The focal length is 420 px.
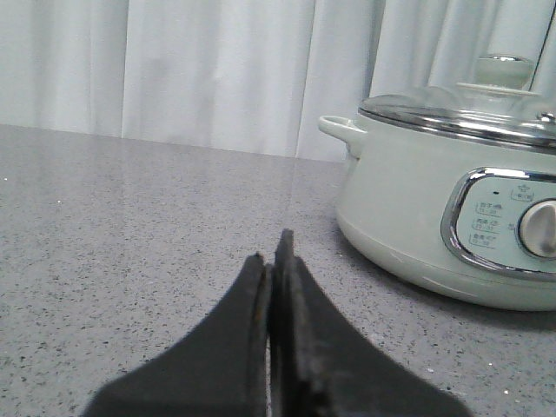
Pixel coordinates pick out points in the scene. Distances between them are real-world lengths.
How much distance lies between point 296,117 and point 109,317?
1.817 ft

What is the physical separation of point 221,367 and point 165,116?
74.0 cm

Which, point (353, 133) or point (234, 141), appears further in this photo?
point (234, 141)

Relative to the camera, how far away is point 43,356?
0.775ft

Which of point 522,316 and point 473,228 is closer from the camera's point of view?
point 473,228

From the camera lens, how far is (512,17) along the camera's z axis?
719mm

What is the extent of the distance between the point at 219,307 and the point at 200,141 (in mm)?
713

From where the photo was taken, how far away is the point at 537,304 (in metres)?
0.315

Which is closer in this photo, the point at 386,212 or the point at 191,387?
the point at 191,387

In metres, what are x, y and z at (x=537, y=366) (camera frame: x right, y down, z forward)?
(0.168, 0.115, 0.278)

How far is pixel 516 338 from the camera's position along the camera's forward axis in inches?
12.07

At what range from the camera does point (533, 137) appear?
0.285m

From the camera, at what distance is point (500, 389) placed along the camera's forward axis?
25.4cm

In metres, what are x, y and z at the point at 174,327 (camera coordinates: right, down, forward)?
(-0.067, 0.088, 0.274)

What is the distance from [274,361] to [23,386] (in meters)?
0.175

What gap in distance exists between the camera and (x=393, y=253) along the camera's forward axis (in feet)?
1.116

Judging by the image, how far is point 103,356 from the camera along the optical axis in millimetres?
242
